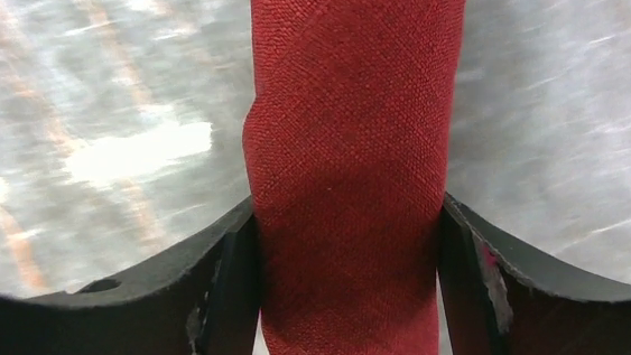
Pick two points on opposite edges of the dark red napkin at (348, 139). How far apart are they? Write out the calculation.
Real size: about 5.4 cm
Endpoints: (243, 137), (447, 141)
Size in pixels = sqrt((447 - 243)^2 + (141 - 137)^2) = 204 px
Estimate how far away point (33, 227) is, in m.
0.145
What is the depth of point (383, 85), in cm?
10.4
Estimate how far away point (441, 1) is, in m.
0.106
